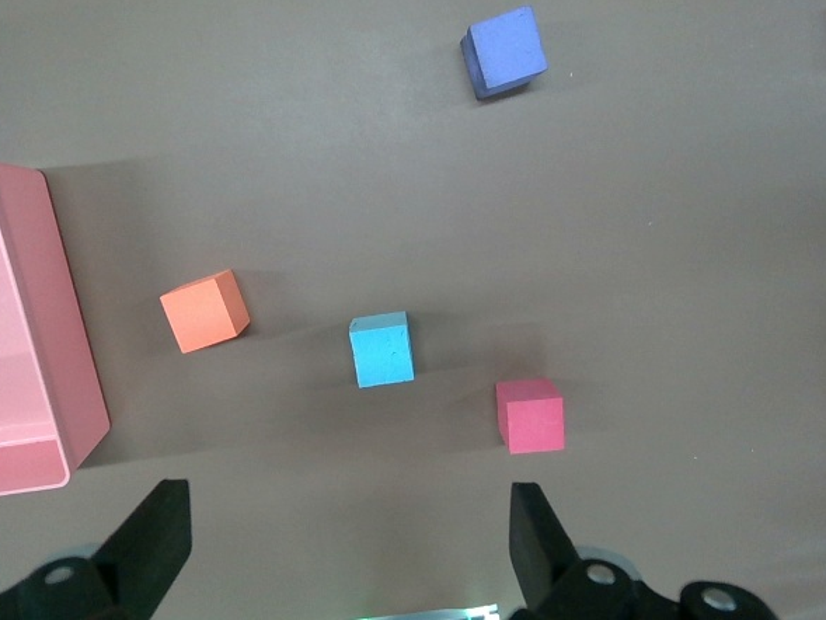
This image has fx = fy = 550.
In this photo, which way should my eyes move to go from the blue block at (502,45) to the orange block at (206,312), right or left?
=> Left.
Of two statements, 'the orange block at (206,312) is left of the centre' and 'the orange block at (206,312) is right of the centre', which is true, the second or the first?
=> The first.
